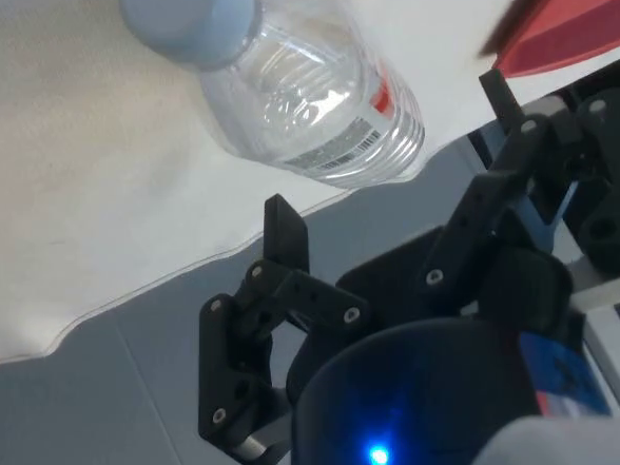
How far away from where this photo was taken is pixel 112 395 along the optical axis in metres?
1.128

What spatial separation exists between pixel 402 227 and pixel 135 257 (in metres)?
0.793

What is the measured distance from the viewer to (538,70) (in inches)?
19.39

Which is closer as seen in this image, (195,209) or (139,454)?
(195,209)

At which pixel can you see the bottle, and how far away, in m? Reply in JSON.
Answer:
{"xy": [307, 95], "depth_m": 0.203}

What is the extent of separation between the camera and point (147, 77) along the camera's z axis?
10.32 inches

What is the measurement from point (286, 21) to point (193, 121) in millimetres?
150

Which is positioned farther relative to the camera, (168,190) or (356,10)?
(168,190)

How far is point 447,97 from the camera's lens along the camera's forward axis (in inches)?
20.50

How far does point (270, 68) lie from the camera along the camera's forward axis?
18.8 centimetres

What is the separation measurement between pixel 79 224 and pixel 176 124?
0.107 metres

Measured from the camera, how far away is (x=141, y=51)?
242mm

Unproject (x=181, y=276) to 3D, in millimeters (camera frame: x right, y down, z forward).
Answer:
(-238, 82, 1188)

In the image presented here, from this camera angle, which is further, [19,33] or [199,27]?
[19,33]

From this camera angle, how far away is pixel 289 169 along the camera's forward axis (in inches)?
9.85

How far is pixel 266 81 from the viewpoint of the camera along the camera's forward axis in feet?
0.629

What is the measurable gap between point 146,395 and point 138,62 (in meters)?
0.980

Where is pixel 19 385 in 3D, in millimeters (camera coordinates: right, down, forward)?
(-507, 267, 1117)
